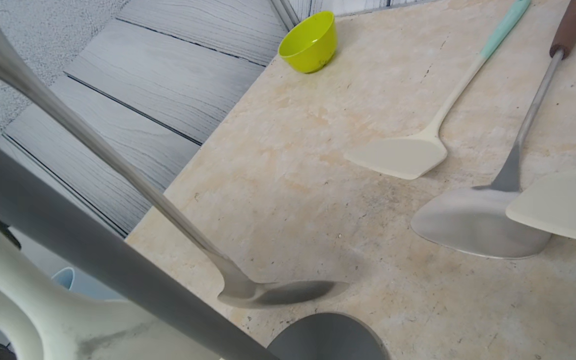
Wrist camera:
Which lies at a shorter distance from the camera: the point at x=51, y=284 or the point at x=510, y=285? The point at x=51, y=284
Let me know the depth of the point at x=213, y=327. Roughly is fine. Approximately 19 cm
Estimate how far the point at x=262, y=116 lies from the point at x=510, y=285 in the physical scene. Roughly is fine. Approximately 47 cm
